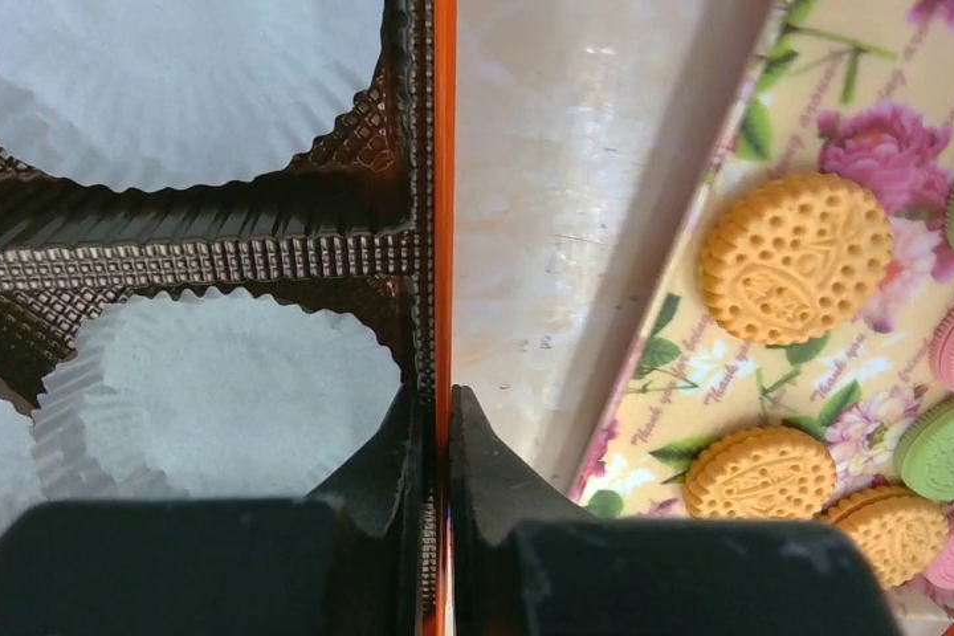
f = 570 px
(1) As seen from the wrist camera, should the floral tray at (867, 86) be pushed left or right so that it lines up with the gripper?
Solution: left
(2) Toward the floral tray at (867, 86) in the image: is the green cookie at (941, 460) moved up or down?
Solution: up
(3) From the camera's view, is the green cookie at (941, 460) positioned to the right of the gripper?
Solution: yes
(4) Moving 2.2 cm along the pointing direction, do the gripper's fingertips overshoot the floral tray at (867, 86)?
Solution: no
